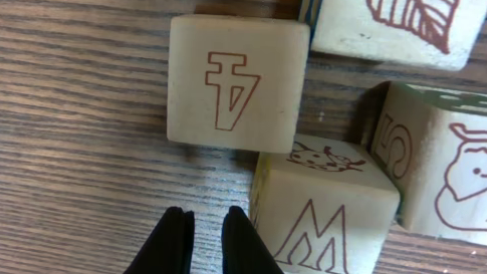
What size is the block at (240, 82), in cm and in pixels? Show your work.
Real size ≈ 2.9 cm
Opposite edges: (169, 78), (301, 87)
Size in the image = √((301 - 169)² + (87 - 78)²) = 132 px
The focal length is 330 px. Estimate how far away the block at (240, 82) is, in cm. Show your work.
Distance = focal length × real size / size in the image = 330 × 2.9 / 132 = 7.2 cm
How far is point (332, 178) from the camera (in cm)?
7.8
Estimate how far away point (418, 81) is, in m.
0.094
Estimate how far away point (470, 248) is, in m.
0.106
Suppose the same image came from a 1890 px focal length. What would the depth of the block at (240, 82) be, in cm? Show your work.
Distance = focal length × real size / size in the image = 1890 × 2.9 / 132 = 41.5 cm
